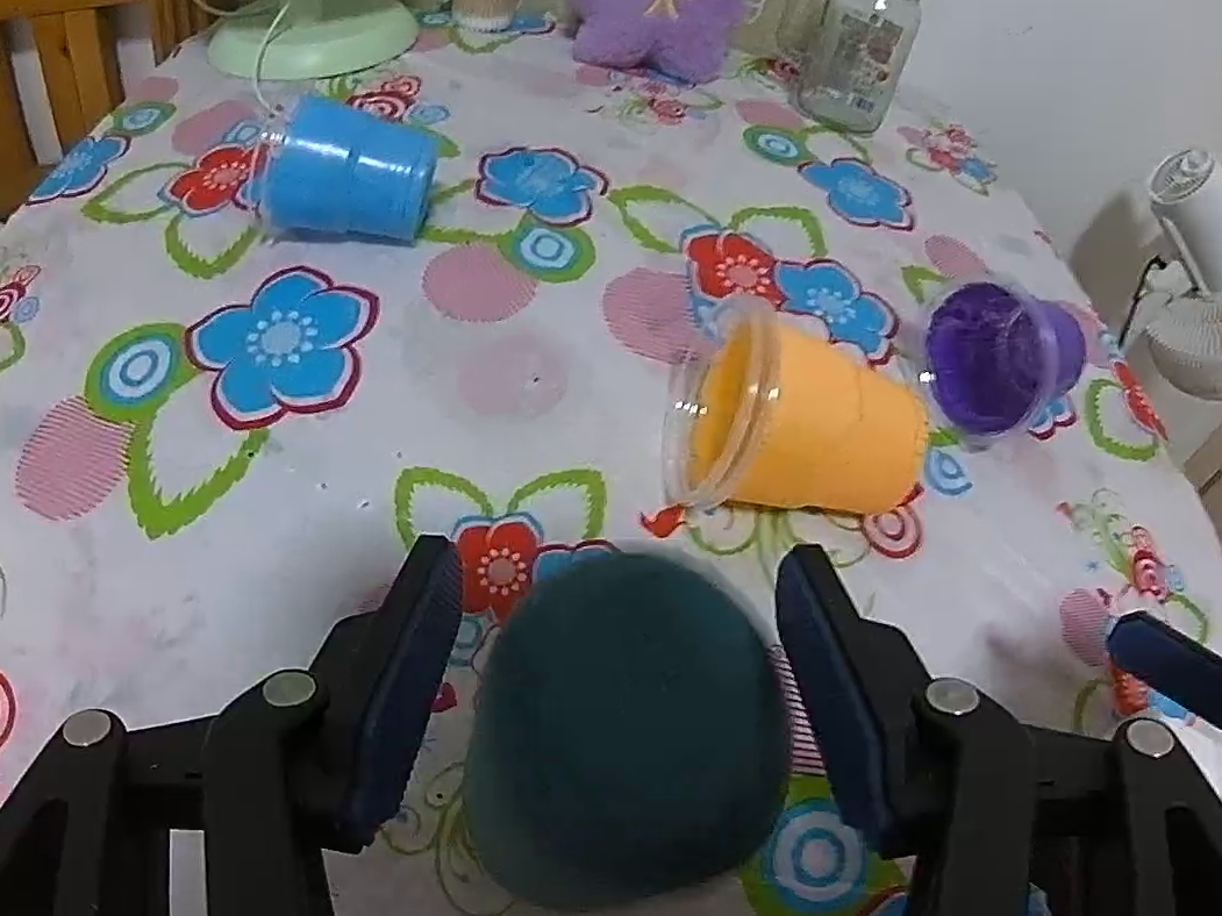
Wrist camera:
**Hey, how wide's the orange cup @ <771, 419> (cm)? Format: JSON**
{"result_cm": 6.2}

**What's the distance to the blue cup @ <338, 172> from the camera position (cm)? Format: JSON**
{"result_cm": 29.6}

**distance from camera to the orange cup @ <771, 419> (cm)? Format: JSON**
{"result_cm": 21.8}

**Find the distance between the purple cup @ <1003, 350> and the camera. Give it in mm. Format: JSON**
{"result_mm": 320}

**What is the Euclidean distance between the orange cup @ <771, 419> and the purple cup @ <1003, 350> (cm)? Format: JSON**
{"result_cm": 18.0}

